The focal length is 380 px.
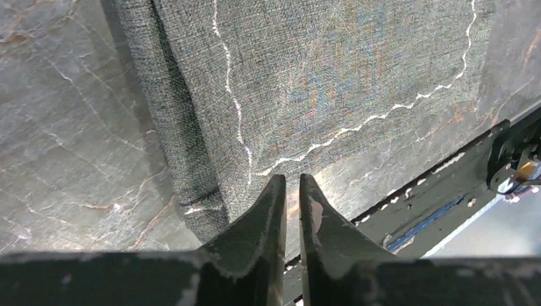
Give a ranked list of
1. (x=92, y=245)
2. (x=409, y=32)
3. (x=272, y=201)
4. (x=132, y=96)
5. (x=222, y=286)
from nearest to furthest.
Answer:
(x=222, y=286), (x=272, y=201), (x=132, y=96), (x=92, y=245), (x=409, y=32)

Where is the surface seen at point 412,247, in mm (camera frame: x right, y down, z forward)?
(140, 93, 369)

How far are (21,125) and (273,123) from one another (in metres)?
0.107

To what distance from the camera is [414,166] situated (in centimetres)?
30.7

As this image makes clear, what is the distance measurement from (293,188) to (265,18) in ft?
0.348

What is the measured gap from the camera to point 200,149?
178 mm

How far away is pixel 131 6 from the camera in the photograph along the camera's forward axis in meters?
0.139

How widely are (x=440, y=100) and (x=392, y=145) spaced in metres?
0.050

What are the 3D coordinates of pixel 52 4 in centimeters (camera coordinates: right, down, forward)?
(-7.2, -4.9, 12.7)

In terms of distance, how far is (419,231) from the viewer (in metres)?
0.362

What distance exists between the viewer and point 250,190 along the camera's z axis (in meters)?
0.210

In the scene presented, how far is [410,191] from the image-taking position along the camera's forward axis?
32.3 cm

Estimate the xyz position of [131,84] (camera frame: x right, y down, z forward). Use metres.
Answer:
(-0.055, -0.028, 0.154)

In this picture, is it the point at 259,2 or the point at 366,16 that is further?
the point at 366,16

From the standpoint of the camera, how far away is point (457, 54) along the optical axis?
259mm

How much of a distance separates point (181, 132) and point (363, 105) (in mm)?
115

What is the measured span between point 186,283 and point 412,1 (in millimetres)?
228

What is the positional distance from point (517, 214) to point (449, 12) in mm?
432

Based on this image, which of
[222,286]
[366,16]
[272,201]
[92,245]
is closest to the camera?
[222,286]

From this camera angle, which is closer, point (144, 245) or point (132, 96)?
point (132, 96)

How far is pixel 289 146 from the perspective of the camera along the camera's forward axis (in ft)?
0.705

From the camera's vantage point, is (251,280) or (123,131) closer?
(251,280)

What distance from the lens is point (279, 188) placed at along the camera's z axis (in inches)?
4.91
